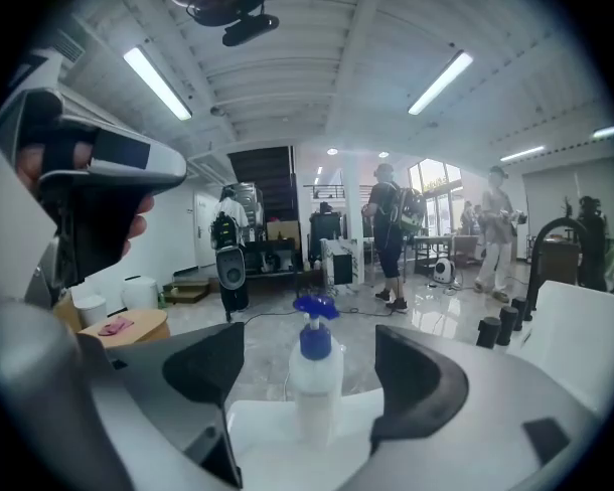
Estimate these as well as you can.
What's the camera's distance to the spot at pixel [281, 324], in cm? ~137.7 centimetres
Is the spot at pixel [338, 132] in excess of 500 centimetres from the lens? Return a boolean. false
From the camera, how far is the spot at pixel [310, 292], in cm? ~214.6 centimetres
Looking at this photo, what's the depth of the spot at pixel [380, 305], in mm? ~1575 millimetres
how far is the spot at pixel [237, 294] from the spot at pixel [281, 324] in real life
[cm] ~71.3 centimetres
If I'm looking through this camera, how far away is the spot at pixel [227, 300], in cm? ~163.1 centimetres
